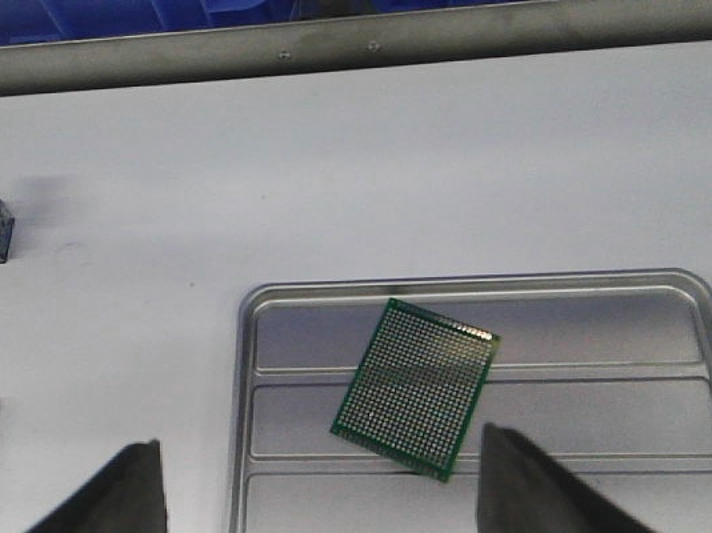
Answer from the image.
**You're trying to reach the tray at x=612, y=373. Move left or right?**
Right.

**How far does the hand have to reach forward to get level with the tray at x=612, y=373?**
18.2cm.

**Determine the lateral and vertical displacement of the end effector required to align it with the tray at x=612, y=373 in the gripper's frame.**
14.3cm right, then 7.0cm down.

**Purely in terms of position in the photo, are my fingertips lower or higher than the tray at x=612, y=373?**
Lower.

